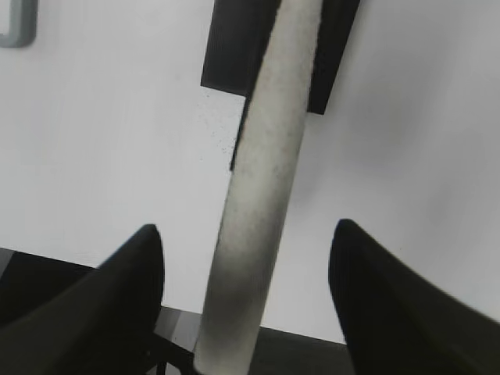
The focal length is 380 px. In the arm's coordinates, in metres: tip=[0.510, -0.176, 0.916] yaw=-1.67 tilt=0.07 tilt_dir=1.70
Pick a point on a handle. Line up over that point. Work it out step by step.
Handle: at (261, 156)
Where the gripper would land: (247, 253)
Offset right in the picture ≈ 0.003 m
Offset up in the picture ≈ 0.037 m
Picture right, in the arm's axes = (cos(yaw), sin(yaw)) = (cos(-1.67), sin(-1.67)) = (-0.099, -0.995)
Picture up, in the arm's axes = (-sin(yaw), cos(yaw)) = (0.995, -0.099)
Move = offset right × picture right + offset up × picture up = 0.003 × (-0.099, -0.995) + 0.037 × (0.995, -0.099) = (0.037, -0.007) m
Goal = tip + move = (0.510, -0.176) + (0.037, -0.007) = (0.547, -0.183) m
Distance to move = √(0.037² + (-0.007)²) = 0.038 m
Lined up before the move (within 0.02 m)? 0.038 ≥ 0.02, so no
